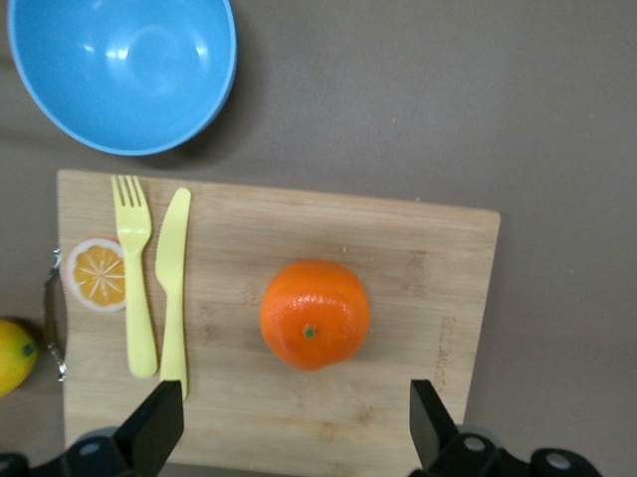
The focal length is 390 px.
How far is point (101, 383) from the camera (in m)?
0.310
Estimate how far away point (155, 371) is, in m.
0.304
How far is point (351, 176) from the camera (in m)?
0.291
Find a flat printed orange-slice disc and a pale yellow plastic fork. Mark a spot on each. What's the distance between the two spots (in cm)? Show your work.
Flat printed orange-slice disc: at (97, 273), depth ≈ 29.1 cm
Pale yellow plastic fork: at (133, 268), depth ≈ 28.7 cm
Offset across the image ≈ 3.0 cm
Depth offset = 29.1 - 28.7 = 0.4 cm
Total distance = √(offset across the image² + depth offset²) = √(3.0² + 0.4²) = 3.0 cm
